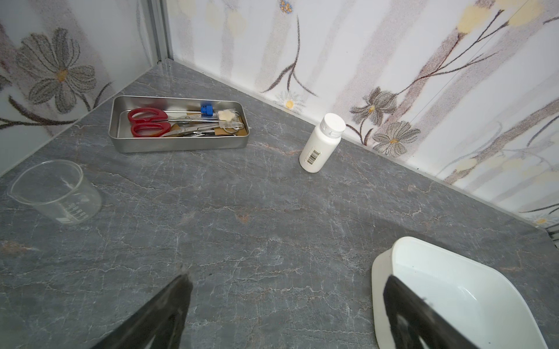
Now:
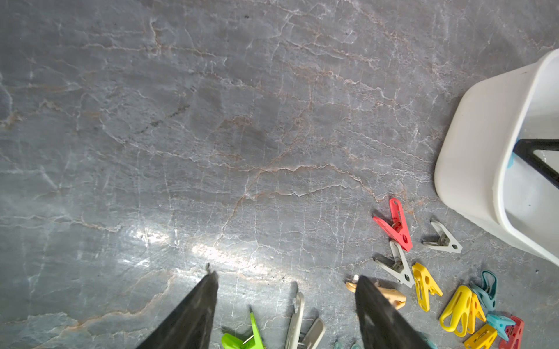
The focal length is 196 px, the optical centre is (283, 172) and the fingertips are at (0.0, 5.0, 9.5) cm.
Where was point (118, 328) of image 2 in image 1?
out of view
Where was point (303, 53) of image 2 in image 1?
[249, 282]
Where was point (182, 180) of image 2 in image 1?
out of view
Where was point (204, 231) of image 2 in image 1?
out of view
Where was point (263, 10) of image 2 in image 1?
[221, 266]
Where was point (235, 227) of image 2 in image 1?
out of view
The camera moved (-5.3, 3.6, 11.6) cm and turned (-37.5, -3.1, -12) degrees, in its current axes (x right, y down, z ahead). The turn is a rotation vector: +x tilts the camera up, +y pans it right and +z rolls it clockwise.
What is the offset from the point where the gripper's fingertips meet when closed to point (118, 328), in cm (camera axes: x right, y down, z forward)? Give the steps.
Same point in image 1: out of view, so can't triangulate
Depth ~ 13.5 cm
Right of the camera ~ -11.5 cm
Down from the camera ~ 10.1 cm
Offset = (right, down, depth) - fingertips = (-11.5, 10.1, 13.5) - (0.0, 5.0, 9.5) = (-11.5, 5.1, 4.0) cm
Would closing now pinch that exact spot? no
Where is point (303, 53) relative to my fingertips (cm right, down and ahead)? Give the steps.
Same point in image 1: (249, 282)
Lens distortion: small, but non-square pixels can throw off triangulation
Depth ~ 15.8 cm
Right of the camera ~ 1.6 cm
Down from the camera ~ -9.1 cm
Offset = (right, down, depth) - fingertips = (1.6, -9.1, 15.8) - (0.0, 5.0, 9.5) = (1.6, -14.1, 6.3) cm
Would closing now pinch that exact spot? no
